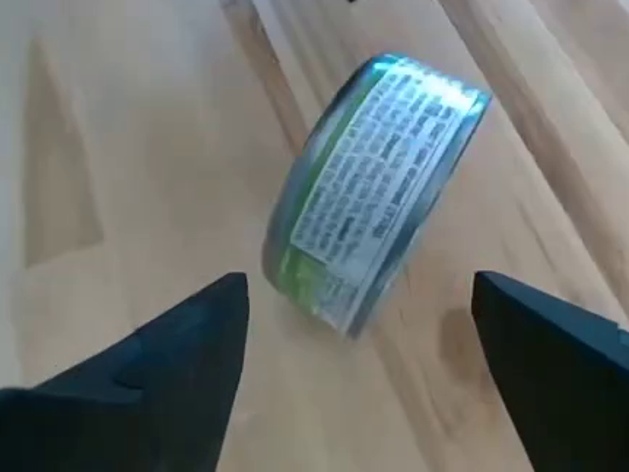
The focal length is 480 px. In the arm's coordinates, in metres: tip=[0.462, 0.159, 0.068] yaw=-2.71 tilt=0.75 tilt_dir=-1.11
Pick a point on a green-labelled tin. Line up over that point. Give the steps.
Green-labelled tin: at (390, 136)
Spot straight below the gripper: (362, 302)
Error right in the image ≈ 0.007 m
Error up in the image ≈ 0.036 m
Image right, in the arm's axes = (cos(yaw), sin(yaw)) = (cos(-2.71), sin(-2.71)) = (-0.908, -0.418)
Image up, in the arm's axes = (-sin(yaw), cos(yaw)) = (0.418, -0.908)
Move = error right × image right + error up × image up = 0.007 × (-0.908, -0.418) + 0.036 × (0.418, -0.908) = (0.009, -0.036) m
Target = tip + move = (0.462, 0.159) + (0.009, -0.036) = (0.471, 0.123) m
Distance to move = √(0.009² + (-0.036)²) = 0.037 m
Lined up to begin with (within 0.02 m)? 0.037 ≥ 0.02, so no
